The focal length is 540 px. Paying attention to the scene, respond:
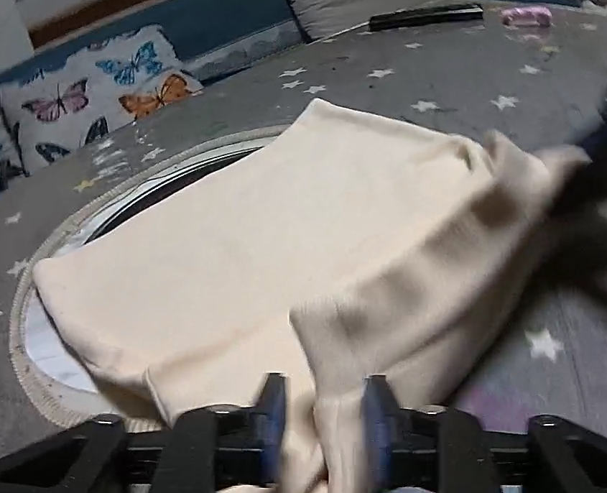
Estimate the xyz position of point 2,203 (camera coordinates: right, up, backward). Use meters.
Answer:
(-0.339, 0.050, -0.533)

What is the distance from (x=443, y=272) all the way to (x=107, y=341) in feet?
0.615

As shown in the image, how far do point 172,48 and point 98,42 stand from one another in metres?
0.279

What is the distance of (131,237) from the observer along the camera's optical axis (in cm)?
37.2

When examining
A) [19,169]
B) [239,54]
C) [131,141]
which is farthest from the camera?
[239,54]

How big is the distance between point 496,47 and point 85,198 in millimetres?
457

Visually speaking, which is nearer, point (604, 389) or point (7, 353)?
point (604, 389)

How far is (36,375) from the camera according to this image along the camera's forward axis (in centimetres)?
27.4

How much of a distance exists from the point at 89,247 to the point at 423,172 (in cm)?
24.3

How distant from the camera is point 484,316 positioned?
0.188 metres

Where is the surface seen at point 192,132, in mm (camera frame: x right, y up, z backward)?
(-112, 115, -526)

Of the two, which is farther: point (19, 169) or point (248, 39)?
point (248, 39)

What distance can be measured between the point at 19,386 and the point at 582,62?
544 millimetres

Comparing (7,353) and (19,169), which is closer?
(7,353)

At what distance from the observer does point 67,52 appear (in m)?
1.592

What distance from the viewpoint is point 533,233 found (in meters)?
0.208

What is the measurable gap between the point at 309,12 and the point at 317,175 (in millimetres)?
1789

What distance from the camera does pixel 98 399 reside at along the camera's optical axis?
250 mm

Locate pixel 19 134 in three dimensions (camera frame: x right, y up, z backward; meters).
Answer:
(-0.858, 0.340, -1.427)

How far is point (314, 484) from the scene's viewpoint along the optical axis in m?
0.152

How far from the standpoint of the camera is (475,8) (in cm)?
65.3

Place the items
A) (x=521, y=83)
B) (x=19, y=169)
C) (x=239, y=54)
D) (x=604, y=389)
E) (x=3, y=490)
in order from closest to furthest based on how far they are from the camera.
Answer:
(x=3, y=490)
(x=604, y=389)
(x=521, y=83)
(x=19, y=169)
(x=239, y=54)

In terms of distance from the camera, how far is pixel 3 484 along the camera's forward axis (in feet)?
0.217
